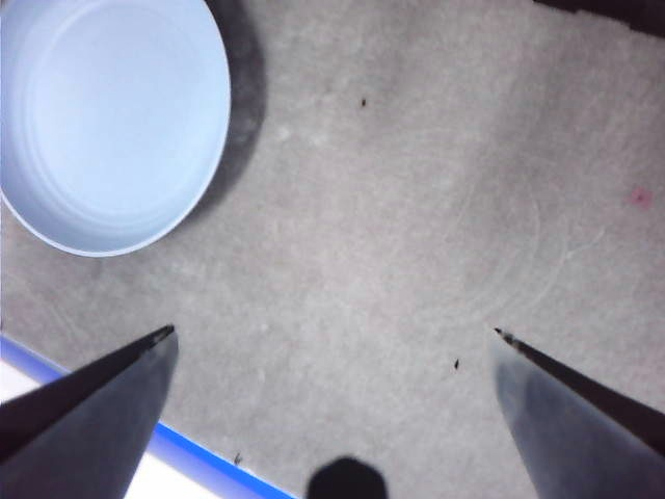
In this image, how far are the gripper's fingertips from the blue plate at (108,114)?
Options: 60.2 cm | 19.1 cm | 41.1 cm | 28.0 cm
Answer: 28.0 cm
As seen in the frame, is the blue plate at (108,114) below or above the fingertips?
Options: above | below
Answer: above
